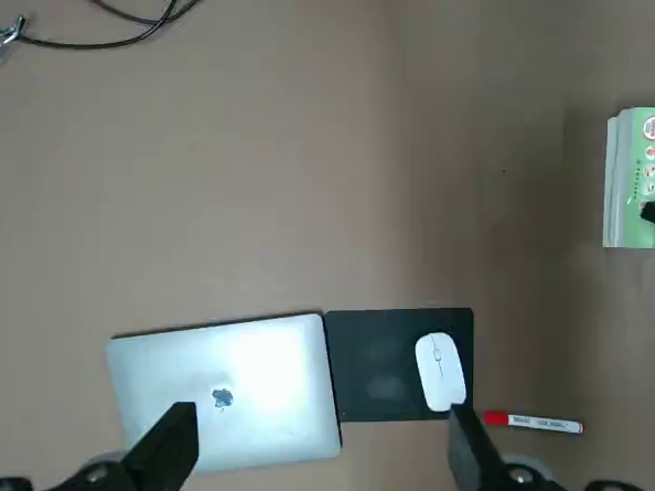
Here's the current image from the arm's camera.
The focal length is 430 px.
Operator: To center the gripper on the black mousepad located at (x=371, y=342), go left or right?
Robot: right
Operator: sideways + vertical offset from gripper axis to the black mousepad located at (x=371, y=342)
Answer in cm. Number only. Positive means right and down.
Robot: 3.1, 10.5
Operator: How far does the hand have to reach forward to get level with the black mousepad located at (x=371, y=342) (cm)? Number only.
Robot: 43.4
